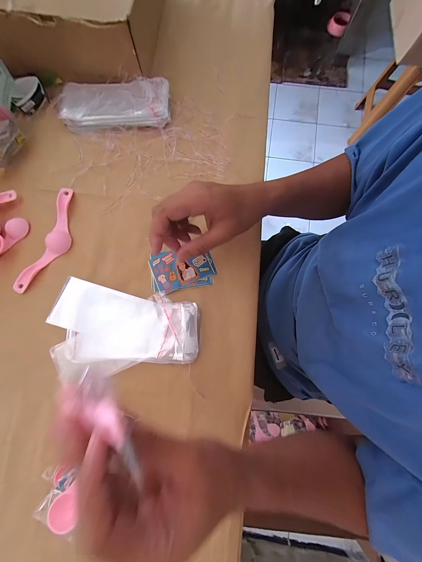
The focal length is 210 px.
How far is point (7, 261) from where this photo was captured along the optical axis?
334 millimetres

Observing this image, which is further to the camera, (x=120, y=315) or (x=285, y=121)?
(x=285, y=121)

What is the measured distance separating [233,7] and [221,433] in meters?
0.835

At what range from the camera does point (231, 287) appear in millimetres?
332

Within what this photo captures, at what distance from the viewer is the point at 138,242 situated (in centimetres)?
34.4

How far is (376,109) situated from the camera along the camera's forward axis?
122.9 centimetres

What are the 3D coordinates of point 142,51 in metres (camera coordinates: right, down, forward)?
(-0.228, -0.764, 0.690)

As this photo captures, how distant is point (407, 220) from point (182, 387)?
325 mm

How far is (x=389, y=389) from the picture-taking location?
0.197 m

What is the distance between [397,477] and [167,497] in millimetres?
234

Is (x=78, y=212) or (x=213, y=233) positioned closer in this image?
(x=213, y=233)

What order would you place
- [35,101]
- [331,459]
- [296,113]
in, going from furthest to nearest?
[296,113] > [35,101] > [331,459]

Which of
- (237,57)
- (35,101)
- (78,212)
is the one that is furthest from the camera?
(237,57)

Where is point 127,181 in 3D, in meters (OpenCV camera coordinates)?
(-0.145, -0.172, 0.359)

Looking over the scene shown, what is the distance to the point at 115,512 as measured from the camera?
116 millimetres

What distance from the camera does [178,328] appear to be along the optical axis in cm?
29.7

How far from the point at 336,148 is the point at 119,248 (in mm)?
1719

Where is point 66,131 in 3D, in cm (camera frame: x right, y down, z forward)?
(-26.5, -27.4, 38.0)

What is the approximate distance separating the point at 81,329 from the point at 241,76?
0.965 metres

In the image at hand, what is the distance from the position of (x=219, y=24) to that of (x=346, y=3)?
73.21 inches

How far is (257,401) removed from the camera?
0.664 m

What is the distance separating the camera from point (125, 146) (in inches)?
14.81

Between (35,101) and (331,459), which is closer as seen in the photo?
(331,459)
